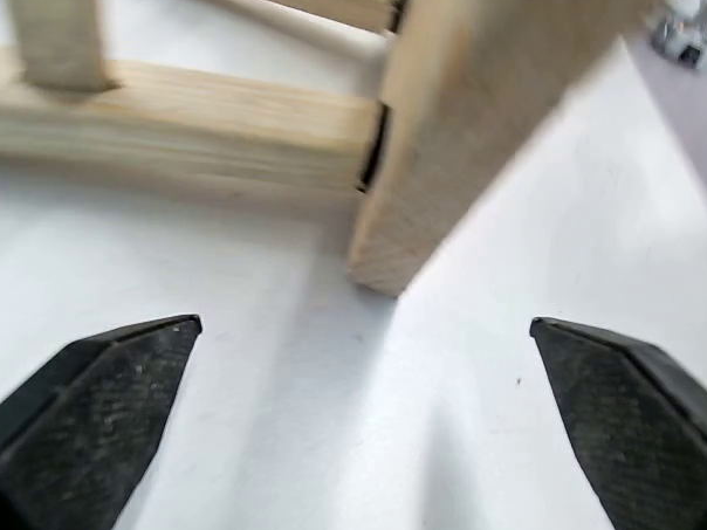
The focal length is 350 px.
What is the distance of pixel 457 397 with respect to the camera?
0.12 meters

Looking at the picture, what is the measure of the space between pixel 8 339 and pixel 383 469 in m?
0.12

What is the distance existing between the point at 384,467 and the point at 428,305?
61mm

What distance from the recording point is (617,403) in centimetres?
6.3

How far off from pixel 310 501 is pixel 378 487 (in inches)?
0.78

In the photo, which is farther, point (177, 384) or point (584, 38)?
point (177, 384)

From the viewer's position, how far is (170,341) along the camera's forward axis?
0.08 meters

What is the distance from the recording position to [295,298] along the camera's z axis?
0.421 feet

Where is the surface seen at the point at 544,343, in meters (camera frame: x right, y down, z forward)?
(0.049, 0.020, 0.089)

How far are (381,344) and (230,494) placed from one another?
0.209 feet

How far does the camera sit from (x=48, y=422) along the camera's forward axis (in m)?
0.05

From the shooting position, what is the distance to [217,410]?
0.10 metres

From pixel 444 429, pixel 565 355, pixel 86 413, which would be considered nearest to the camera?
pixel 86 413

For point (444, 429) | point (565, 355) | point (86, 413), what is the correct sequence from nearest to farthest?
point (86, 413), point (565, 355), point (444, 429)

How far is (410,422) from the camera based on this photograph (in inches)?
4.35

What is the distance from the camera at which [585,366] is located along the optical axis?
0.243 feet

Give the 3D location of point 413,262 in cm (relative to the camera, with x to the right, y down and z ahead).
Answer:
(2.0, -0.1, 11.7)

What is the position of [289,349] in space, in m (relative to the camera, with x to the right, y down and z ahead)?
(-0.021, 0.029, 0.117)

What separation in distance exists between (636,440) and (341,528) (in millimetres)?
73

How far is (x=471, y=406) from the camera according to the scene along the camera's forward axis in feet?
0.39

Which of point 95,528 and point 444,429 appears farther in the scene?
point 444,429

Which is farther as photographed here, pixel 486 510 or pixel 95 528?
pixel 486 510
